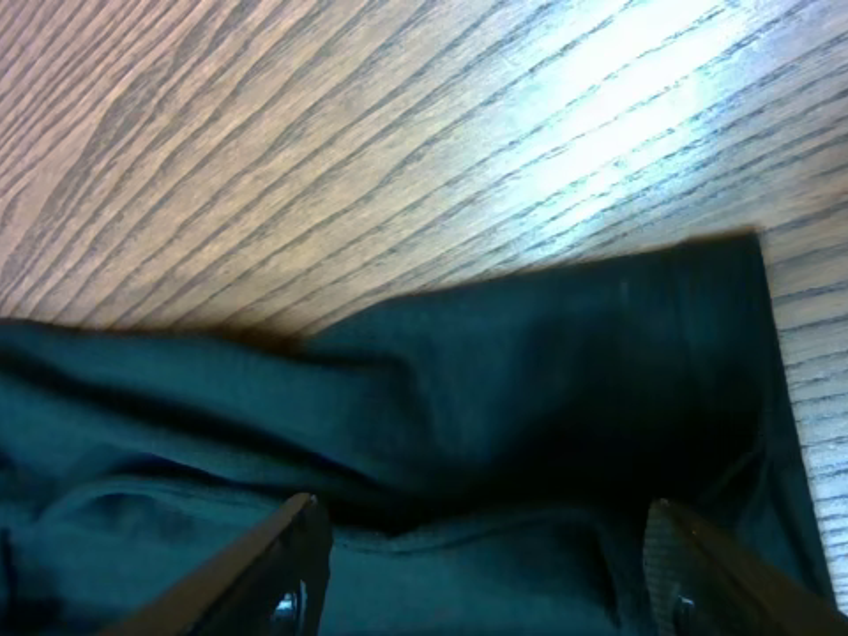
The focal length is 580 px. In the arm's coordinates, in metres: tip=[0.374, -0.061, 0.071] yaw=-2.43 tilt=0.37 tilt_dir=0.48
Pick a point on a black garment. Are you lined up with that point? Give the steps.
Black garment: at (529, 400)
Where the gripper would land: (582, 353)
Offset right in the picture ≈ -0.016 m
Offset up in the picture ≈ -0.018 m
Picture right, in the arm's axes = (cos(yaw), sin(yaw)) = (cos(-2.43), sin(-2.43)) = (-0.757, -0.653)
Picture up, in the arm's axes = (-sin(yaw), cos(yaw)) = (0.653, -0.757)
Move = offset right · picture right + offset up · picture up = -0.016 · (-0.757, -0.653) + (-0.018) · (0.653, -0.757) = (0.000, 0.024) m
New position = tip + move = (0.374, -0.061) + (0.000, 0.024) = (0.374, -0.037) m
Distance to move = √(0.000² + 0.024²) = 0.024 m
Lined up (within 0.02 m)? 0.024 ≥ 0.02, so no
